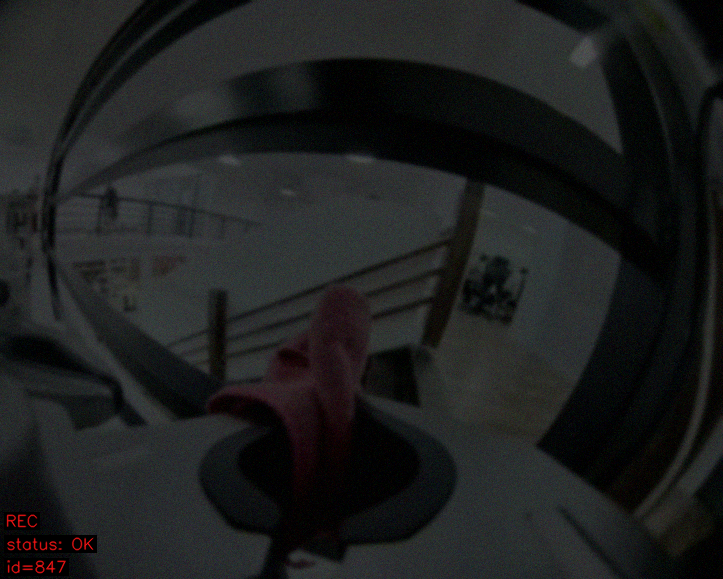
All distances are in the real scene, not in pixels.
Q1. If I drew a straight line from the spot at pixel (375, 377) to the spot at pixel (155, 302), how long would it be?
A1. 3038 mm

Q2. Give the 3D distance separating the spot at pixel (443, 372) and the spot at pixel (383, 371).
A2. 365 mm

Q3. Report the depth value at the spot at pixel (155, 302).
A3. 1887 mm

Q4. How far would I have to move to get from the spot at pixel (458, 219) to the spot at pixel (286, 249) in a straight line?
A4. 1249 mm

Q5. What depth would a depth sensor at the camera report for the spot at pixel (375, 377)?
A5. 1105 mm

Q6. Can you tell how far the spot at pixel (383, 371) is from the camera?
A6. 1193 mm

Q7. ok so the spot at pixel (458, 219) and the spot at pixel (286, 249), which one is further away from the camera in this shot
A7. the spot at pixel (286, 249)

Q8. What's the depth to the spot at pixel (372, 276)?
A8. 1398 mm

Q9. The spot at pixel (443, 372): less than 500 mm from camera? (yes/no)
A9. no

